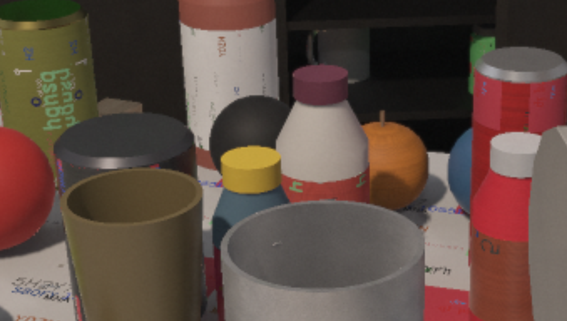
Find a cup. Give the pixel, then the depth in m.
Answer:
(141, 290), 0.545 m

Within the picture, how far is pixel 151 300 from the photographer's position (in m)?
0.549

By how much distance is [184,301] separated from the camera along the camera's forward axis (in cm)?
56.0

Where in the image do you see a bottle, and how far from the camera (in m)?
(224,29), 0.833 m

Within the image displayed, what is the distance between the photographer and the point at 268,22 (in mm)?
848

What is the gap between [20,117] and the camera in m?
0.830

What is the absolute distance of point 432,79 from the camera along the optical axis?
1.979m

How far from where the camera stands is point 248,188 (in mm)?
597

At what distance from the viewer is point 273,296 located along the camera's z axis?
48.7 centimetres
